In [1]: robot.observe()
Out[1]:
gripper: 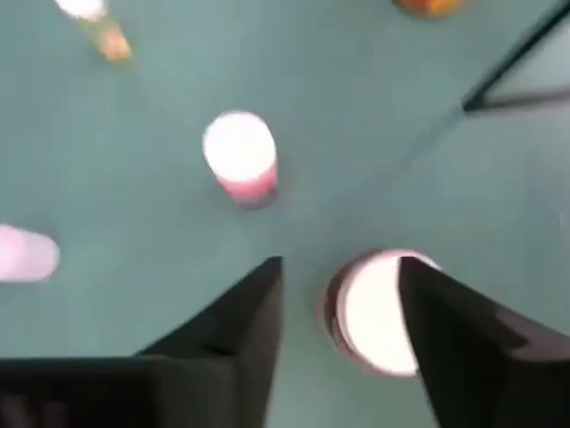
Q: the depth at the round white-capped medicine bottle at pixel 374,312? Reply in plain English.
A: The round white-capped medicine bottle at pixel 374,312 appears at a camera distance of 158 mm.
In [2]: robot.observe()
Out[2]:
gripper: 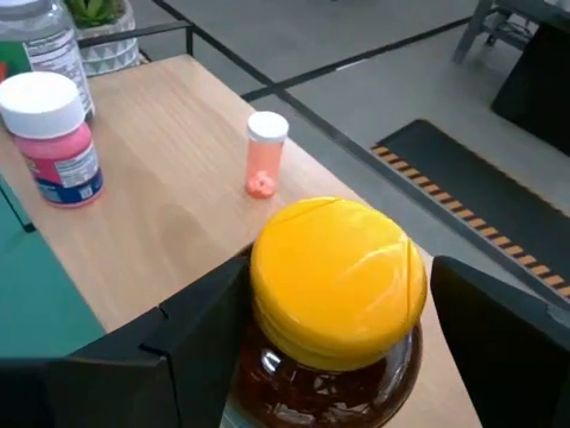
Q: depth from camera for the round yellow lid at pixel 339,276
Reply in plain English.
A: The camera depth at the round yellow lid at pixel 339,276 is 89 mm.
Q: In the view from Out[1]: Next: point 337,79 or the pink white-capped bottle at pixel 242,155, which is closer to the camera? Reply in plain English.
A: When point 337,79 and the pink white-capped bottle at pixel 242,155 are compared by distance to the camera, the closer is the pink white-capped bottle at pixel 242,155.
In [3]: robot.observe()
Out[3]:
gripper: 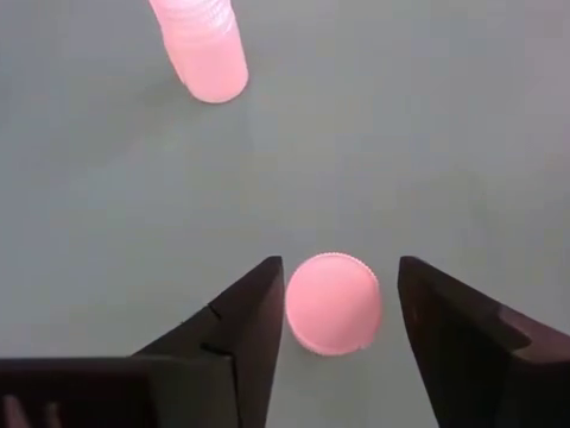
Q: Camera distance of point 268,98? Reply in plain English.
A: Seen from the camera, point 268,98 lies at a depth of 203 mm.
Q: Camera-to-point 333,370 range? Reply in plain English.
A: From the lens, point 333,370 is about 146 mm away.
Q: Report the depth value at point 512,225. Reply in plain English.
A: In camera coordinates, point 512,225 has a depth of 162 mm.
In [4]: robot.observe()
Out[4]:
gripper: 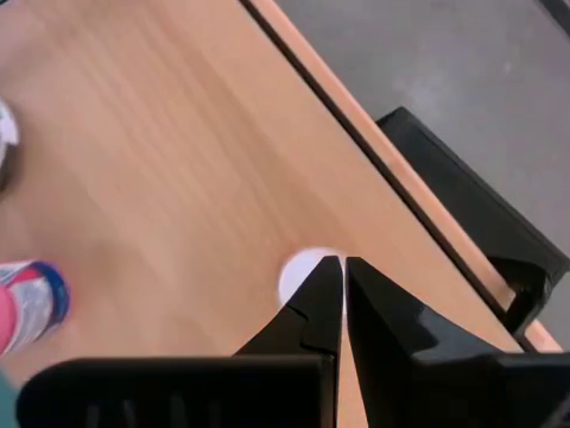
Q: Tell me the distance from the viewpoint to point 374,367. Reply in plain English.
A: Point 374,367 is at a depth of 76 mm.
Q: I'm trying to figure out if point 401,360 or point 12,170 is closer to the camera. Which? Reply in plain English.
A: Comparing point 401,360 with point 12,170, the nearer to the camera is point 401,360.
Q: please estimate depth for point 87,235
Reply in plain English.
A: In camera coordinates, point 87,235 has a depth of 190 mm.
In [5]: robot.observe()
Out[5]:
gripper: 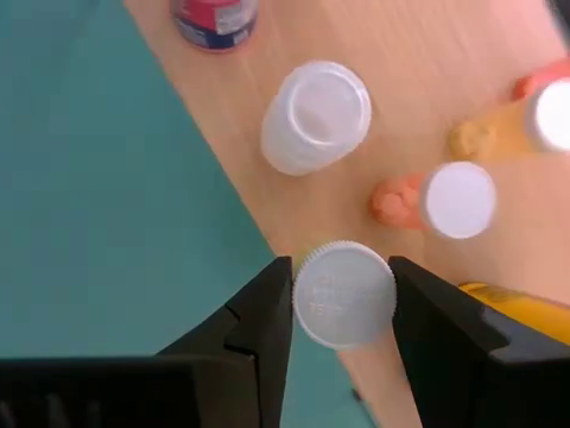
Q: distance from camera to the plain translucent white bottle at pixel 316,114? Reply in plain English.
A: Along the camera's viewing axis, the plain translucent white bottle at pixel 316,114 is 122 mm out.
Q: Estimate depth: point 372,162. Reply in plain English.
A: The depth of point 372,162 is 188 mm.
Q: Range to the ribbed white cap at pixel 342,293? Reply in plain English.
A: From the viewpoint of this photo, the ribbed white cap at pixel 342,293 is 94 mm away.
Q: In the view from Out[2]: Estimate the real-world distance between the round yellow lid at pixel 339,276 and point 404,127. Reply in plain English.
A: The distance separating the round yellow lid at pixel 339,276 and point 404,127 is roughly 2015 mm.
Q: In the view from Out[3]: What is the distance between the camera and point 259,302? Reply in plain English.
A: The camera sees point 259,302 at a depth of 77 mm.
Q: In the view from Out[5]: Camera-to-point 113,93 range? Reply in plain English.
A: Point 113,93 appears at a camera distance of 179 mm.
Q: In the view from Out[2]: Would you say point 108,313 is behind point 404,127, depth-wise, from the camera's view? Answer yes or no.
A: no
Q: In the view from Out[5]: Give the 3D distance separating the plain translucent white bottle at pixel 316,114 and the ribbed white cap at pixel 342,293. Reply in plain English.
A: Measured point to point, the plain translucent white bottle at pixel 316,114 and the ribbed white cap at pixel 342,293 are 58 mm apart.
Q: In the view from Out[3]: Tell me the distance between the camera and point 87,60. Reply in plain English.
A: Point 87,60 lies at roughly 225 mm from the camera.
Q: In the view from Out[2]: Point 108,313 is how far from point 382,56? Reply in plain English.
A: Going straight from point 382,56 to point 108,313 covers 2499 mm.
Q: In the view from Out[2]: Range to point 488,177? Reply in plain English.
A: Point 488,177 appears at a camera distance of 1791 mm.
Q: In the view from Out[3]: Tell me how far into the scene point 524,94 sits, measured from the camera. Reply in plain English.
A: Point 524,94 sits 188 mm from the camera.
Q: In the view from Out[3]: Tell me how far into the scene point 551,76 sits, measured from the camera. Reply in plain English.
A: In camera coordinates, point 551,76 has a depth of 191 mm.
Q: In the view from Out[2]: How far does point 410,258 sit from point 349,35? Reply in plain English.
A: The vector from point 349,35 to point 410,258 has a length of 2716 mm.
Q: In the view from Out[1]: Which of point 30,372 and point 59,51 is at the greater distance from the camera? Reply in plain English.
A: Comparing point 59,51 and point 30,372, the more distant object is point 59,51.
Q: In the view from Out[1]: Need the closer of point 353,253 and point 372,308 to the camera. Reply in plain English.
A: Of point 353,253 and point 372,308, nearest the camera position is point 372,308.
